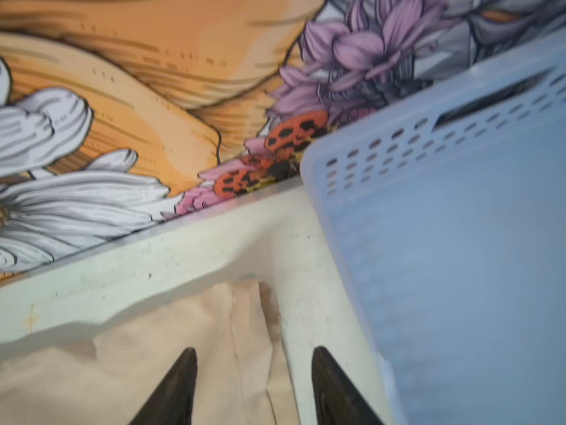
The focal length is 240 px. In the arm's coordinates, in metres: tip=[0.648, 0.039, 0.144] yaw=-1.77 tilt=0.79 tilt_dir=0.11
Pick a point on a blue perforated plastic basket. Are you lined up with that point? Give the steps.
Blue perforated plastic basket: pixel (472, 258)
Going straight down, the gripper lands at: (293, 324)
Offset right in the picture ≈ 0.141 m
Offset up in the picture ≈ 0.049 m
Picture right, in the arm's axes = (cos(yaw), sin(yaw)) = (cos(-1.77), sin(-1.77)) = (-0.198, -0.980)
Picture up, in the arm's axes = (-sin(yaw), cos(yaw)) = (0.980, -0.198)
Move = offset right × picture right + offset up × picture up = 0.141 × (-0.198, -0.980) + 0.049 × (0.980, -0.198) = (0.020, -0.148) m
Target = tip + move = (0.648, 0.039) + (0.020, -0.148) = (0.668, -0.109) m
Distance to move = √(0.020² + (-0.148)²) = 0.149 m
Lined up (within 0.02 m)? 0.149 ≥ 0.02, so no
